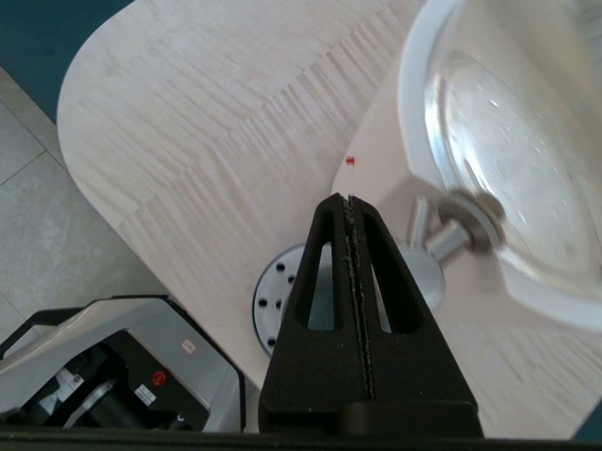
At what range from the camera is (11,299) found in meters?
1.10

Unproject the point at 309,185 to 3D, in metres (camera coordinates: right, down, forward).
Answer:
(0.008, -0.041, 0.421)

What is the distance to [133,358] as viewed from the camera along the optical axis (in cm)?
88.2

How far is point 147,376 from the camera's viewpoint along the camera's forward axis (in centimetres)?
87.5

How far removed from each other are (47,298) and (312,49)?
1.05m

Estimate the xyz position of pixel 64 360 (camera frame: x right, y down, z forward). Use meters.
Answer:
(-0.511, 0.291, 0.869)

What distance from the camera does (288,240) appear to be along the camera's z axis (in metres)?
0.41

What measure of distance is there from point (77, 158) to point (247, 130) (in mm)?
174

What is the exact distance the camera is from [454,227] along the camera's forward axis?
0.17 m

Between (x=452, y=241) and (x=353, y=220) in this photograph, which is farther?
(x=452, y=241)

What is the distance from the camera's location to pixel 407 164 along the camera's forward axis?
0.18m

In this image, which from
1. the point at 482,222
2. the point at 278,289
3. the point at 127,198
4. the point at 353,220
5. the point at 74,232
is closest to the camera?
the point at 353,220

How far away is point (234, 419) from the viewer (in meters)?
0.90

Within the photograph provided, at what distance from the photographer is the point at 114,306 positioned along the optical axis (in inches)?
35.20

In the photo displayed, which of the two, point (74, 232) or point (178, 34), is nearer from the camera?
point (178, 34)

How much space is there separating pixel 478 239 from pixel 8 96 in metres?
1.46

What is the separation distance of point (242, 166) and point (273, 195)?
4.5cm

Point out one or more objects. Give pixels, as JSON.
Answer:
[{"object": "tap", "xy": [445, 232]}]
